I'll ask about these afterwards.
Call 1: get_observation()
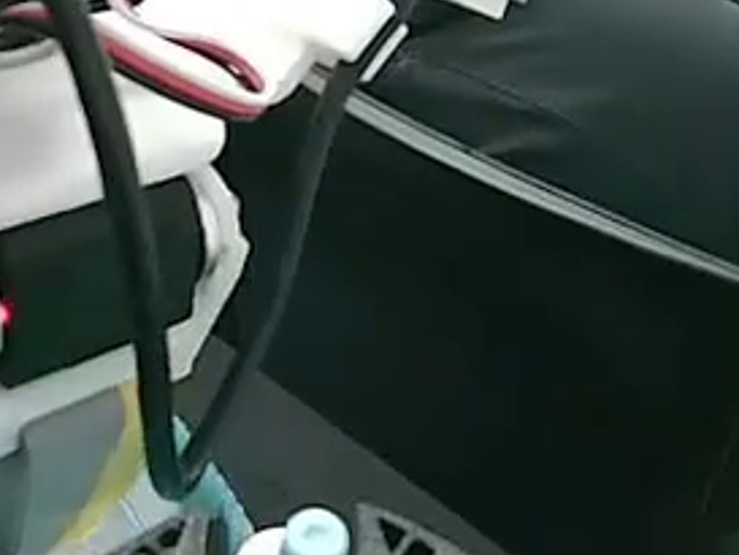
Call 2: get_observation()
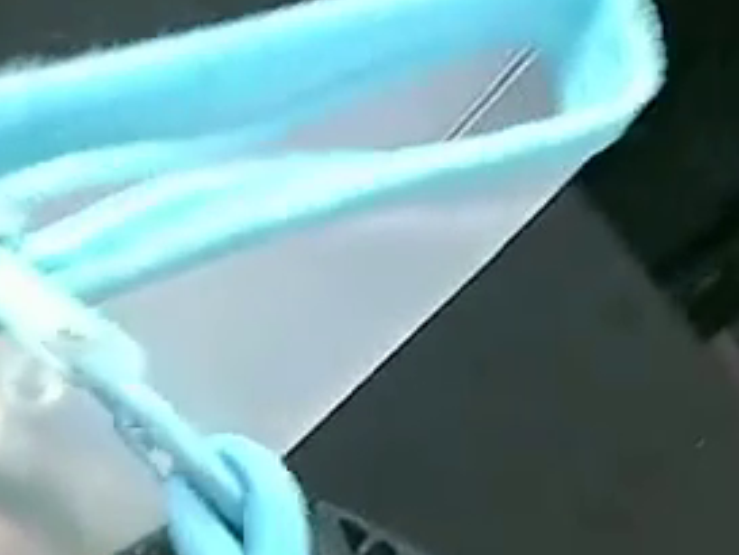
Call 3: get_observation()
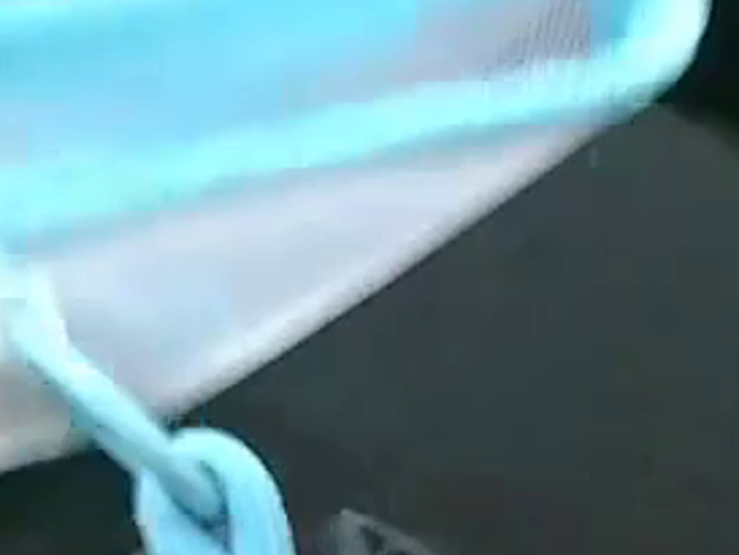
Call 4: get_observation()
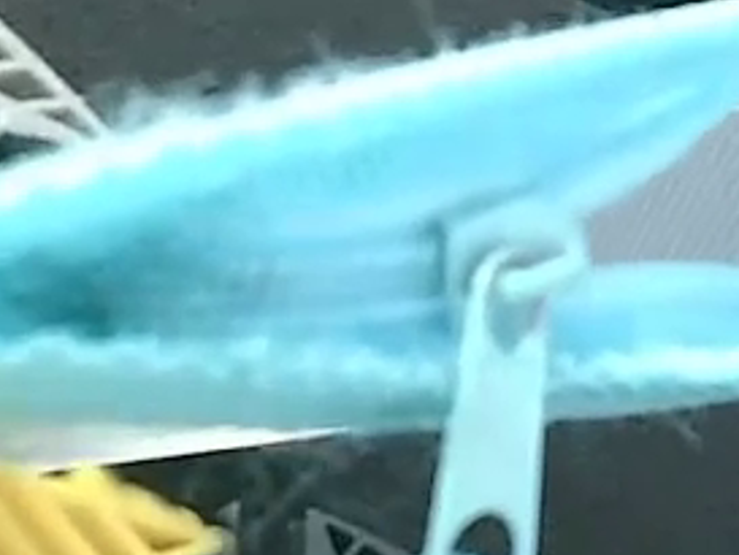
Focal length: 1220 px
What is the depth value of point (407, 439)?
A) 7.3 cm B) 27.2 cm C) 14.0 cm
B) 27.2 cm
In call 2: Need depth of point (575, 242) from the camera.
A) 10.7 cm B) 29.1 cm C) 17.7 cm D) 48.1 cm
D) 48.1 cm
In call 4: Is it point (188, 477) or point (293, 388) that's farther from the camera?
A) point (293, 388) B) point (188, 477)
B) point (188, 477)
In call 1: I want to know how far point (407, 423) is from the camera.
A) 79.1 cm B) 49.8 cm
A) 79.1 cm
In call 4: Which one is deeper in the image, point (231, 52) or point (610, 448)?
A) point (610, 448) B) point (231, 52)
B) point (231, 52)
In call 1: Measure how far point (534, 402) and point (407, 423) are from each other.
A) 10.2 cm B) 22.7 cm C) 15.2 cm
A) 10.2 cm
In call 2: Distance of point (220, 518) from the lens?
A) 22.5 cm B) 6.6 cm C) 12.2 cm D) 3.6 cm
C) 12.2 cm
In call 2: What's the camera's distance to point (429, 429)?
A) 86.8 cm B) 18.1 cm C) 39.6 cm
C) 39.6 cm
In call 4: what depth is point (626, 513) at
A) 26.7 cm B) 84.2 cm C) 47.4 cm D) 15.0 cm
A) 26.7 cm
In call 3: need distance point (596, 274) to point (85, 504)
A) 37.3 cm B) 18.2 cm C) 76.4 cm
B) 18.2 cm
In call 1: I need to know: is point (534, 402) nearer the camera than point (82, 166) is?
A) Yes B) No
B) No
